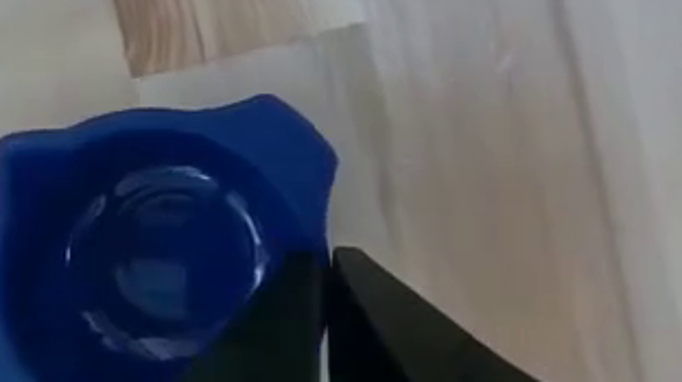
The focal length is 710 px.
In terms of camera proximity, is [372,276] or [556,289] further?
[556,289]

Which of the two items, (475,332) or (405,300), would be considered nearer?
(405,300)

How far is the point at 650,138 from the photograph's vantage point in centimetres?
13.4

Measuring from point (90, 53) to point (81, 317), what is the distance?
0.047 meters

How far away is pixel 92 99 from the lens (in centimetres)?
12.5

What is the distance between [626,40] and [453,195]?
41mm

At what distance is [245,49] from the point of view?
0.416 ft

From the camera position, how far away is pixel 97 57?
0.125m

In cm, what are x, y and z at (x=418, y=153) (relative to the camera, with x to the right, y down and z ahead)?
(1.3, -0.7, 13.1)

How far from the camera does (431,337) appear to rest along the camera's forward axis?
0.254 feet

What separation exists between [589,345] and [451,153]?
4.3 cm

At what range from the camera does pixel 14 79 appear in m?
0.124

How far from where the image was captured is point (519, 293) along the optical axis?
0.442ft

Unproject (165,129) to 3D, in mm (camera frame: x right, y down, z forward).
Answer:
(-30, -10, 116)

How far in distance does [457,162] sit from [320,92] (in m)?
0.028

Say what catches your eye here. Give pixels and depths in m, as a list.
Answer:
- dark blue cup (127,276): 0.121 m

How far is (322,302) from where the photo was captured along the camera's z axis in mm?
89
